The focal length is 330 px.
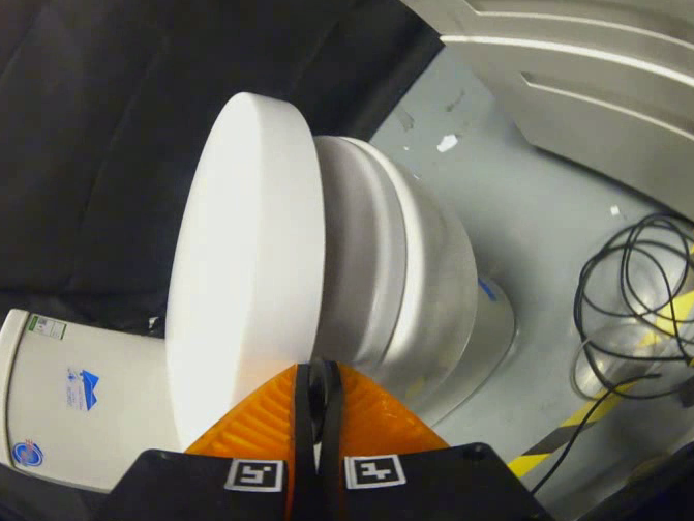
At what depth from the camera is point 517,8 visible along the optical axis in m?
0.17

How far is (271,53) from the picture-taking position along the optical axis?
841 mm

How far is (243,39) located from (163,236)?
0.82m

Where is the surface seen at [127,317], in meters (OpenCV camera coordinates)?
(-0.905, 0.304, 1.162)

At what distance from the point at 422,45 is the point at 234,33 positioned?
29.94 inches

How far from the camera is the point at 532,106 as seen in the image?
0.34 meters

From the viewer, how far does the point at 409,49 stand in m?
1.06

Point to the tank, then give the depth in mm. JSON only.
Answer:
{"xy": [79, 396], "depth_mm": 327}

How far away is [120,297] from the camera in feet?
3.62

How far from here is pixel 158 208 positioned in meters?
0.99

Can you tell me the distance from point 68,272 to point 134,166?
54.2 centimetres

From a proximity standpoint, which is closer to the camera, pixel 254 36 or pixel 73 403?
pixel 73 403

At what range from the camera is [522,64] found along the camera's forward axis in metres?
0.25

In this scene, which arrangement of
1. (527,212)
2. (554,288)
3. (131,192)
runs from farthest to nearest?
(131,192), (527,212), (554,288)

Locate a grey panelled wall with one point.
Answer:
(575, 23)

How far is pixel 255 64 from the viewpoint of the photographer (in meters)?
0.84

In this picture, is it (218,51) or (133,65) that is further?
(218,51)

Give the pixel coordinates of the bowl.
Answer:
[410,271]

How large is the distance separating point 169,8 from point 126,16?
132 millimetres

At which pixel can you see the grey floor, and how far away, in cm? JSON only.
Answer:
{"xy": [523, 198], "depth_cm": 57.0}

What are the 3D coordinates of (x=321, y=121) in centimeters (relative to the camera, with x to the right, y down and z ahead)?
(-8.7, -57.8, 111.8)
